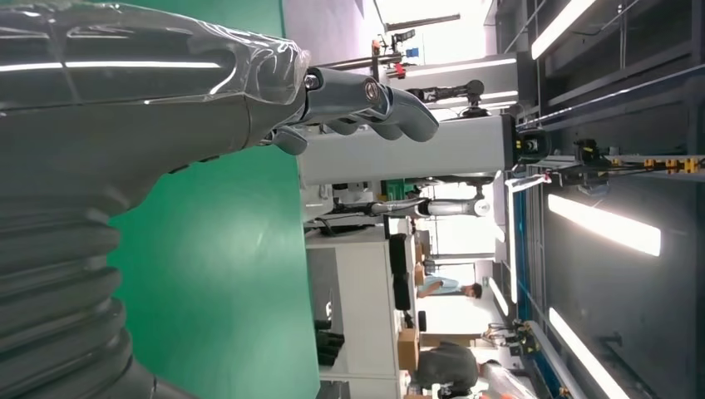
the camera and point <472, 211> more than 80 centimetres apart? yes
